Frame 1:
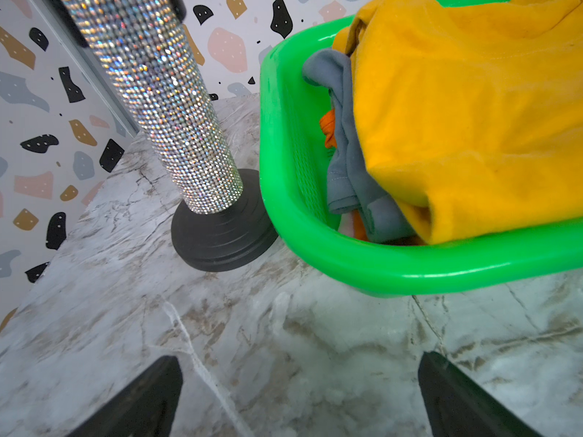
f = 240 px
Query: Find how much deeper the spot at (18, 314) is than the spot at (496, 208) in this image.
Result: 0.147 m.
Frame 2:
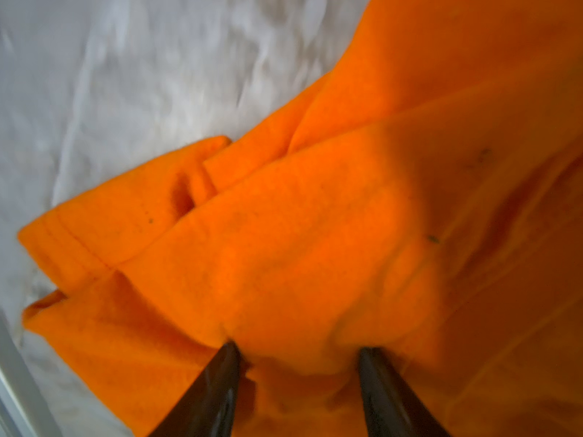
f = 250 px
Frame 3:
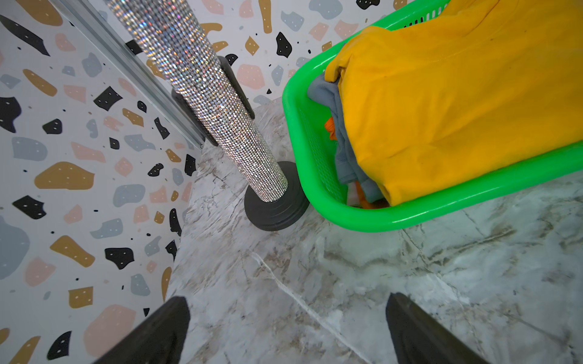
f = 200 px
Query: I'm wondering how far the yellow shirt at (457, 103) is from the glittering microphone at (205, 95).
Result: 0.209 m.
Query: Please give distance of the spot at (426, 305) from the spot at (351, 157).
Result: 0.150 m.
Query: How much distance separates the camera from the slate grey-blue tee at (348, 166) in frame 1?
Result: 0.172 m.
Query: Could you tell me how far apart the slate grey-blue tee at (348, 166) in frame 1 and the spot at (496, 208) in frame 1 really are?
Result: 0.104 m.
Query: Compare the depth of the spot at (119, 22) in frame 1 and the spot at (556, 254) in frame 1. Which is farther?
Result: The spot at (119, 22) in frame 1.
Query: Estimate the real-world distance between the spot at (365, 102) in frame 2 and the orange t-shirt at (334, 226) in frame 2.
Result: 0.035 m.
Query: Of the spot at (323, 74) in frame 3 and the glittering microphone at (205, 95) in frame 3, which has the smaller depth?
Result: The glittering microphone at (205, 95) in frame 3.
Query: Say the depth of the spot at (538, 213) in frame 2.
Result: 0.071 m.
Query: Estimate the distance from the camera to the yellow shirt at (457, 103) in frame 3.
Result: 0.178 m.
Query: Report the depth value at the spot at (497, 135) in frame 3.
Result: 0.138 m.
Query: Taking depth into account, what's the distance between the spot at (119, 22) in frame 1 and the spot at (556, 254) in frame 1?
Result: 0.163 m.
